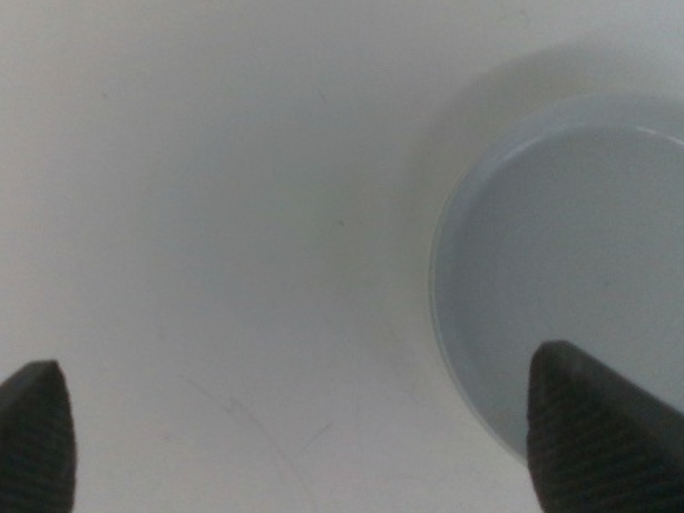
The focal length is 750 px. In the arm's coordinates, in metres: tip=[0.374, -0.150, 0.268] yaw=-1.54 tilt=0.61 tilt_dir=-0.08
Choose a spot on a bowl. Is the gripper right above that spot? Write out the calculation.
Bowl: at (625, 273)
Where the gripper would land: (269, 395)
Gap right in the picture ~ 0.173 m
Gap up in the picture ~ 0.049 m
Picture right, in the arm's axes = (cos(yaw), sin(yaw)) = (cos(-1.54), sin(-1.54)) = (0.031, -1.000)
Picture up, in the arm's axes = (-sin(yaw), cos(yaw)) = (1.000, 0.031)
Move = gap right * picture right + gap up * picture up = 0.173 * (0.031, -1.000) + 0.049 * (1.000, 0.031) = (0.054, -0.171) m
New position = tip + move = (0.374, -0.150) + (0.054, -0.171) = (0.428, -0.321) m
Length of the move = sqrt(0.054**2 + (-0.171)**2) = 0.179 m
Lined up (within 0.02 m)? 0.179 >= 0.02, so no
